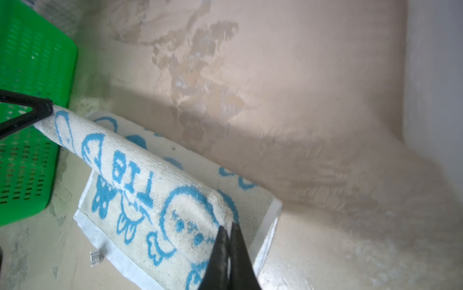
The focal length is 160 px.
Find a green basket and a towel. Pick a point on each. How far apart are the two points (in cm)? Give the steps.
Green basket: at (37, 51), depth ≈ 25.4 cm
Towel: at (150, 214), depth ≈ 12.8 cm
Offset in the image plane ≈ 30.2 cm
Depth offset = 25.4 − 12.8 = 12.6 cm
Straight-line distance = √(offset in the image plane² + depth offset²) = √(30.2² + 12.6²) = 32.7 cm
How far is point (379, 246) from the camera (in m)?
0.114
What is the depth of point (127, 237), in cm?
20.1
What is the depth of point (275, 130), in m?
0.151
